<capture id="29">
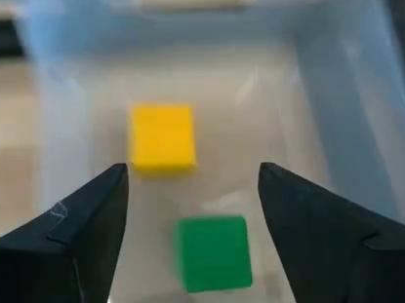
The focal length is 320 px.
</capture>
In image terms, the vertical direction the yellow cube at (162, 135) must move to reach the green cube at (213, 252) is down.
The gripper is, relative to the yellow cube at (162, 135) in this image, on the right.
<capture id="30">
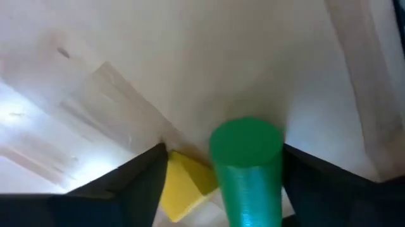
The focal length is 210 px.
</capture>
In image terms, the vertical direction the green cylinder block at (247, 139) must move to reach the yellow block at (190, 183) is down.
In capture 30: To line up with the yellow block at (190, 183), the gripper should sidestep left.
